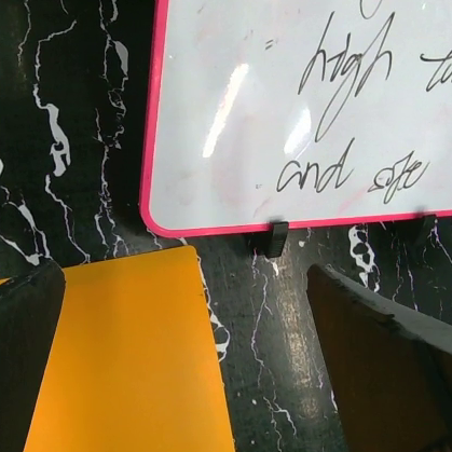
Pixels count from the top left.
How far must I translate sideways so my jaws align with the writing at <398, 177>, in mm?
right: 168 mm

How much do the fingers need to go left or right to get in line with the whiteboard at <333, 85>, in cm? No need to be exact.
right: 9 cm

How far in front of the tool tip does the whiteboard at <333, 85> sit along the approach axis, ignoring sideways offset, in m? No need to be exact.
about 0.16 m

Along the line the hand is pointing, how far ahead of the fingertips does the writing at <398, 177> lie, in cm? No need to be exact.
about 16 cm

